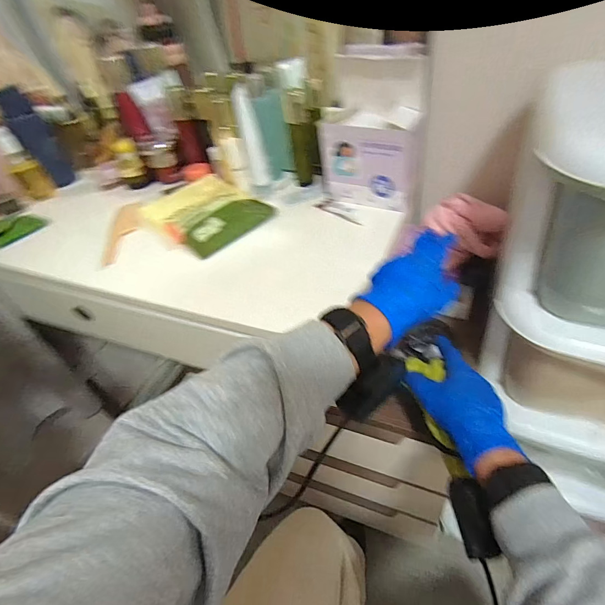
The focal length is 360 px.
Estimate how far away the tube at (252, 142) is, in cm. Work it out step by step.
Edges: (237, 84), (264, 187)
True size ≈ 18.2 cm
Size in the image = sqrt((264 - 237)^2 + (187 - 84)^2) = 106 px
Distance = focal length * true size / size in the image = 360 * 18.2 / 106 = 61.8 cm
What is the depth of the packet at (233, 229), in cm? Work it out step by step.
Edges: (188, 249), (264, 202)
True size ≈ 14.6 cm
Size in the image = sqrt((264 - 188)^2 + (249 - 202)^2) = 89 px
Distance = focal length * true size / size in the image = 360 * 14.6 / 89 = 59.1 cm
